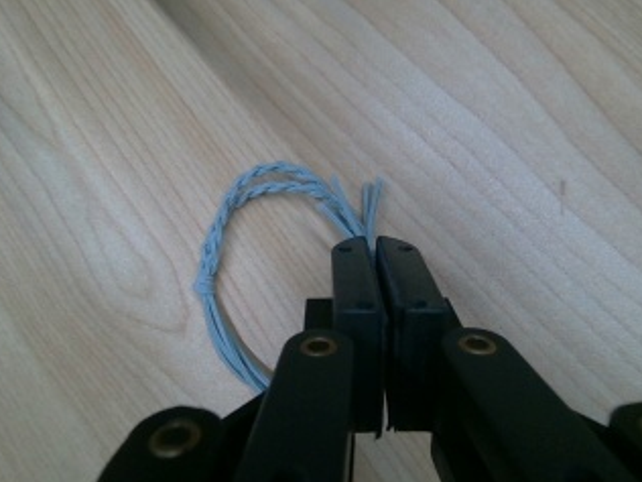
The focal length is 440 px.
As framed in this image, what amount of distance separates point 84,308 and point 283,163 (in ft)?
0.22

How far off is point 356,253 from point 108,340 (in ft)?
0.24

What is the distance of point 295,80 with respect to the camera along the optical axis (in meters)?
0.13

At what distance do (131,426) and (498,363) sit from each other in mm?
98

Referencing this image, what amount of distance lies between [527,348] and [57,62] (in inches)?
6.24

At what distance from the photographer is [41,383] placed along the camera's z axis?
0.12 metres

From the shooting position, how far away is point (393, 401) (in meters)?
0.08

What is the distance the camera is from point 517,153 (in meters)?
0.12

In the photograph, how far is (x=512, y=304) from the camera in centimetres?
11.5

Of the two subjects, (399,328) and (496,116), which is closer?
(399,328)

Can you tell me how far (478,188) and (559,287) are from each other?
0.03m

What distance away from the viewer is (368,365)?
78mm

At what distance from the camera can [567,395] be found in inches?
4.32

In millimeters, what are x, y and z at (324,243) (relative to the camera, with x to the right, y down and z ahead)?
(1, 1, 121)

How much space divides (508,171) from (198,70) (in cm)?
9.5

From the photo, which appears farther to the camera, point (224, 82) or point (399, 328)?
point (224, 82)

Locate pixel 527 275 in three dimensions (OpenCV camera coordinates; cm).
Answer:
(5.5, 0.9, 11.5)

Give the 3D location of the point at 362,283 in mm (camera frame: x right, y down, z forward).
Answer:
(8, 8, 85)

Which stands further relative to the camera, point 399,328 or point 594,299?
point 594,299

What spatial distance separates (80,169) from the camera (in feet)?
0.42

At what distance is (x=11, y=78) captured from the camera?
0.446 feet
